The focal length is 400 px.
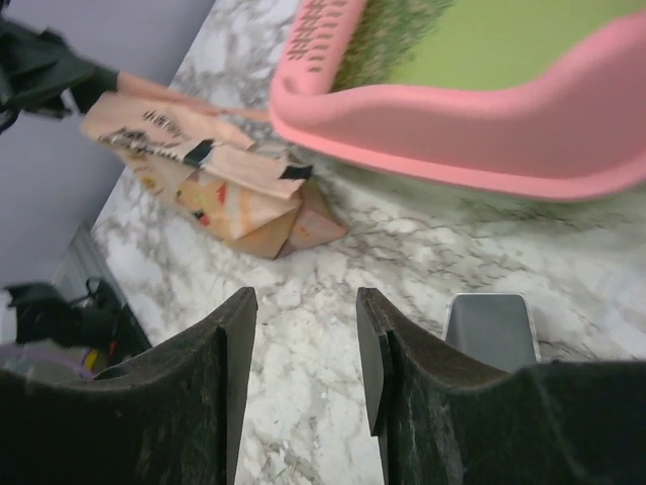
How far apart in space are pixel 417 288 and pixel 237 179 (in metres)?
0.185

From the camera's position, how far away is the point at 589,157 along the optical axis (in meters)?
0.215

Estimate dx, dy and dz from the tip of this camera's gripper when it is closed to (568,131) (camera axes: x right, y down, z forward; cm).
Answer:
(13.2, -7.6, 5.3)

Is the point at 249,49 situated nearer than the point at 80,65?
No

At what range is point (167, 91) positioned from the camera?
44.1 cm

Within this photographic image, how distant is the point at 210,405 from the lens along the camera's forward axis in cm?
7.9

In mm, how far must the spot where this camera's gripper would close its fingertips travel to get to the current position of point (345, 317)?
255

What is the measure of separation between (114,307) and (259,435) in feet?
1.198

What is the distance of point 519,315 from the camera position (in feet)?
0.923

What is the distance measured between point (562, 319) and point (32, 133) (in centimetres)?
81.6

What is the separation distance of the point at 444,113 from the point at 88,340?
1.932 ft

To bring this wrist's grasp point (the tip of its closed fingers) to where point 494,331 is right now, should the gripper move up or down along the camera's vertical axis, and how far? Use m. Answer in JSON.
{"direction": "down", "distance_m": 0.047}

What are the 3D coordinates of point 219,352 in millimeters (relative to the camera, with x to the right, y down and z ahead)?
(-24, 24, 89)

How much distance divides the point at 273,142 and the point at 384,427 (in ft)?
1.545

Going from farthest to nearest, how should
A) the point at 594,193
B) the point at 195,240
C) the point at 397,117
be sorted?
the point at 195,240 > the point at 397,117 > the point at 594,193

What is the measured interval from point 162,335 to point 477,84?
1.659 ft

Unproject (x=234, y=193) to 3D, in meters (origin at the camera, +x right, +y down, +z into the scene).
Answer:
(-0.082, -0.046, 0.360)

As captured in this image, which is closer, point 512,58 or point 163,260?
point 512,58

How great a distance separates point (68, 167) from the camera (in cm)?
73.5

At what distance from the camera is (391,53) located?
436 mm

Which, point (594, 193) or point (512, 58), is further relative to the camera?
point (512, 58)

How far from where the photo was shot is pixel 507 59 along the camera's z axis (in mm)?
359

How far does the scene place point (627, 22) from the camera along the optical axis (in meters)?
0.168

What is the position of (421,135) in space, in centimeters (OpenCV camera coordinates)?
(6.4, -7.2, 26.5)

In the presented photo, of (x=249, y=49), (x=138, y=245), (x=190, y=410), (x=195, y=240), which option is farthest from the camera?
(x=138, y=245)

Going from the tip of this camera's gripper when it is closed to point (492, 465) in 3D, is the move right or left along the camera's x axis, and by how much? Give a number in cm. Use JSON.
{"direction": "right", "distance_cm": 2.7}

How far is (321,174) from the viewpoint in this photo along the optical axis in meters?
0.462
